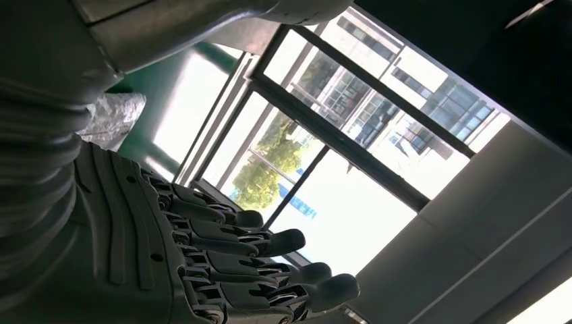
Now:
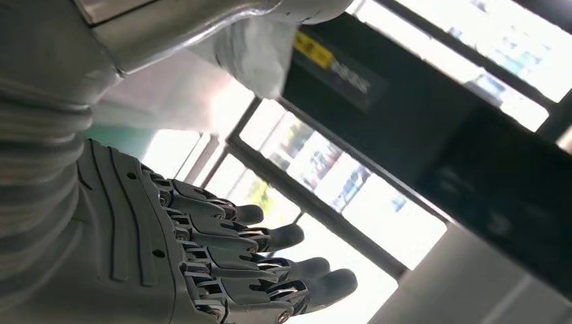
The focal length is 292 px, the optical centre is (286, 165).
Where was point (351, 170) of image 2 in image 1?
[375, 105]
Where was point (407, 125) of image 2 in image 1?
[461, 15]
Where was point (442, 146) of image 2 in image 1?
[494, 33]
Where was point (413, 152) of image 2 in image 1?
[465, 41]
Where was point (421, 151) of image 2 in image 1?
[473, 39]
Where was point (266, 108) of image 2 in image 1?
[289, 41]
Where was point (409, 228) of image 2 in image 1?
[431, 162]
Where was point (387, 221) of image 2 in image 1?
[410, 155]
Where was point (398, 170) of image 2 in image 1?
[449, 60]
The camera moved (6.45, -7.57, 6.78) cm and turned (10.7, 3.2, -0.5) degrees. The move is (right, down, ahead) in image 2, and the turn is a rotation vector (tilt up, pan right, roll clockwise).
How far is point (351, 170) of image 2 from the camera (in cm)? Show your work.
Same point in image 1: (375, 105)
Lens distortion: small
Without the rotation = (375, 105) rotated by (-10.7, -3.2, 0.5) degrees = (356, 162)
Parallax in y = 162 − 170 = -8 px, too small to triangulate
Estimated depth ≈ 237.6 cm
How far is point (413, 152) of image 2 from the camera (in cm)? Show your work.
Same point in image 1: (465, 41)
Lens distortion: small
Without the rotation = (465, 41) rotated by (-10.7, -3.2, 0.5) degrees = (435, 105)
Parallax in y = 105 − 152 = -47 px
Pixels from centre = 105 − 165 = -60 px
Depth = (focal length × move down − pixels from centre × move ahead) / parallax = (292 × (-7.57) − (-60) × 6.78) / (-47) = (-2210.44 − (-406.8)) / (-47) = -1803.64 / (-47) = 38.4 cm
